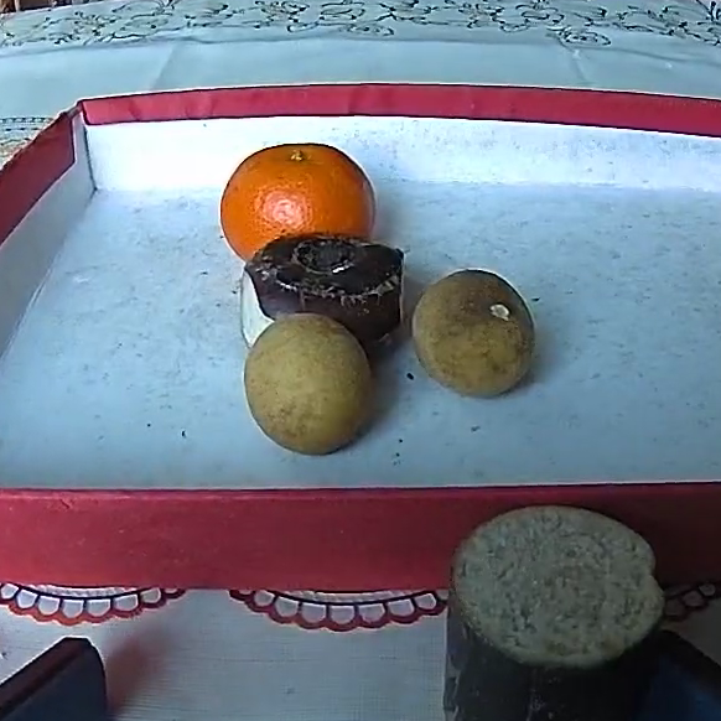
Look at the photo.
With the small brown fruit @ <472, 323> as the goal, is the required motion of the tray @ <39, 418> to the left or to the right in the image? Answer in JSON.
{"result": "right"}
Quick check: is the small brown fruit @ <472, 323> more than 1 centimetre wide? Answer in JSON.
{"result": true}
